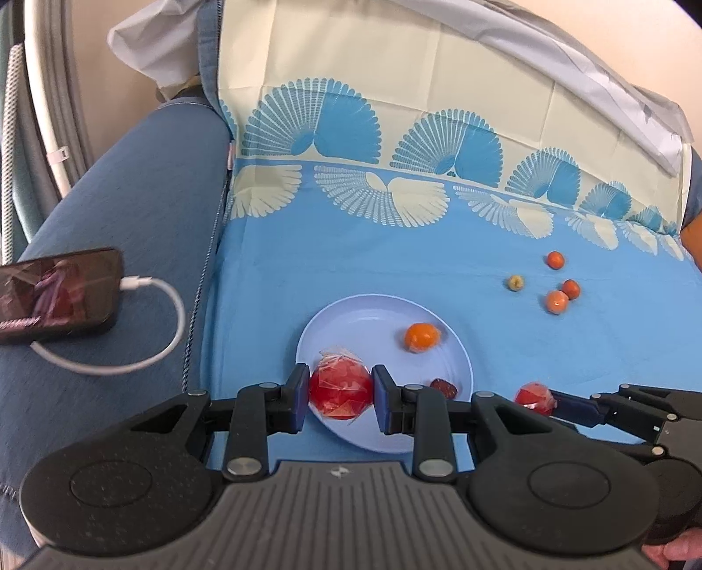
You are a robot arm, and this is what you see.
camera depth of the point at (281,443) (inches) = 11
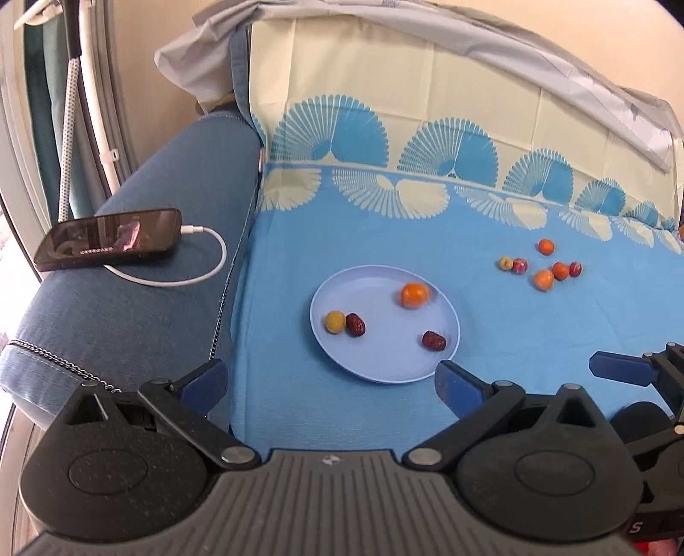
camera depth of the point at (304,267) (inches) = 20
